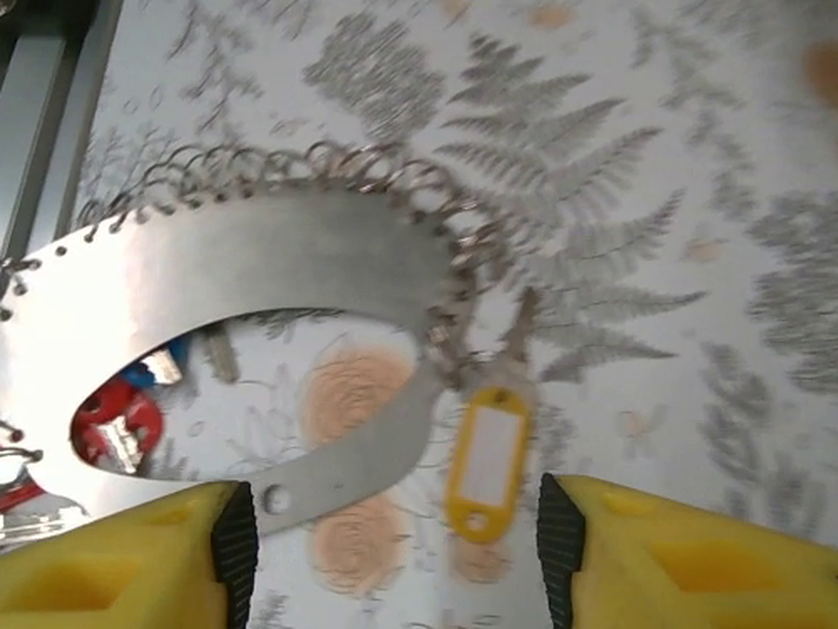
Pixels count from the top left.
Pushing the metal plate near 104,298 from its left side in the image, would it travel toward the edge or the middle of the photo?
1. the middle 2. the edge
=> 1. the middle
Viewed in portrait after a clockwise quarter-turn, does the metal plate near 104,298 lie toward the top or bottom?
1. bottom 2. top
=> 2. top
